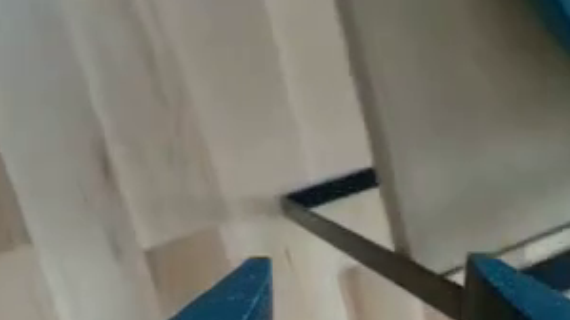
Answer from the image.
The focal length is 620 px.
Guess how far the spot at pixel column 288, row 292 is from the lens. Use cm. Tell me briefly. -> The distance between the lens and the spot at pixel column 288, row 292 is 31.9 cm.
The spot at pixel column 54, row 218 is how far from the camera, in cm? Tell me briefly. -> The spot at pixel column 54, row 218 appears at a camera distance of 28.5 cm.
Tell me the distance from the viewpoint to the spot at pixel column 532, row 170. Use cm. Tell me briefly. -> The spot at pixel column 532, row 170 is at a depth of 17.8 cm.
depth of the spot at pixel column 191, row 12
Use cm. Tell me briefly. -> The spot at pixel column 191, row 12 appears at a camera distance of 29.4 cm.
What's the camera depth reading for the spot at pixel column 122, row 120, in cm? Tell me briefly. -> Measured from the camera, the spot at pixel column 122, row 120 is 29.0 cm away.
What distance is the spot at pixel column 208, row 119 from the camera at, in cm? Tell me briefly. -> The distance between the lens and the spot at pixel column 208, row 119 is 30.1 cm.
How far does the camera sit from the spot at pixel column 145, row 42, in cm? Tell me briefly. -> The spot at pixel column 145, row 42 lies at roughly 29.0 cm from the camera.
